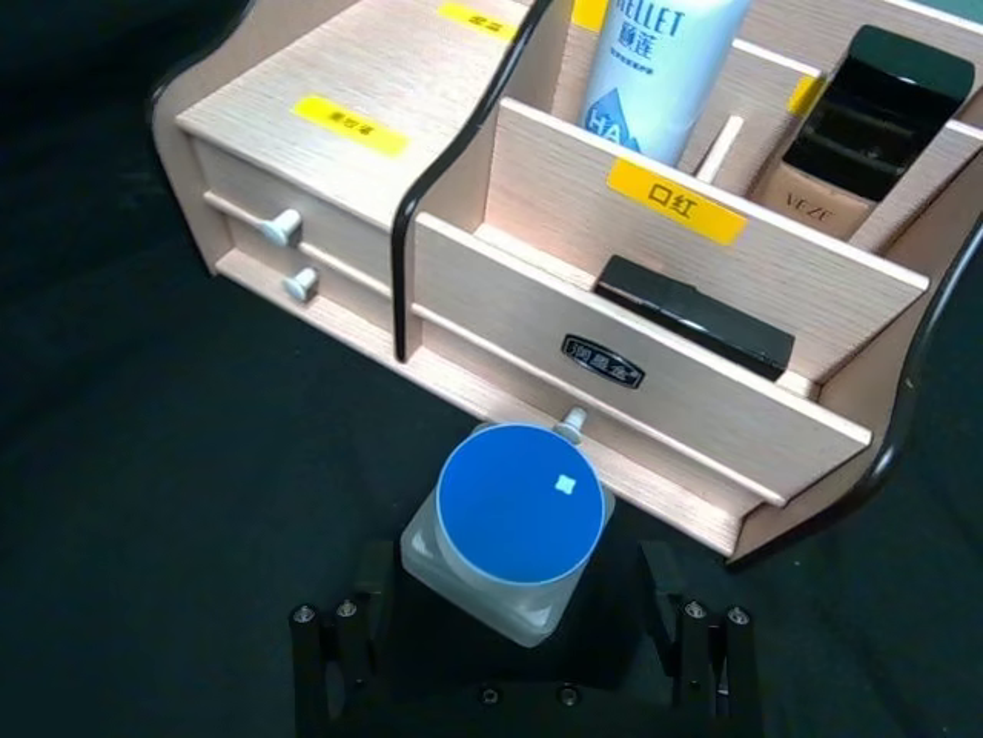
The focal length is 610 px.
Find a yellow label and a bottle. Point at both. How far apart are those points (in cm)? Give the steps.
Yellow label: at (708, 219), depth ≈ 21.3 cm
Bottle: at (661, 54), depth ≈ 19.2 cm
Gap in the image plane ≈ 5.3 cm
Depth gap = 21.3 - 19.2 = 2.1 cm
Straight-line distance = √(gap in the image plane² + depth gap²) = √(5.3² + 2.1²) = 5.7 cm
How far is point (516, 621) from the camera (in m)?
0.194
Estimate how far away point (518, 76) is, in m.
0.227
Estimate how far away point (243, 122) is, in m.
0.235
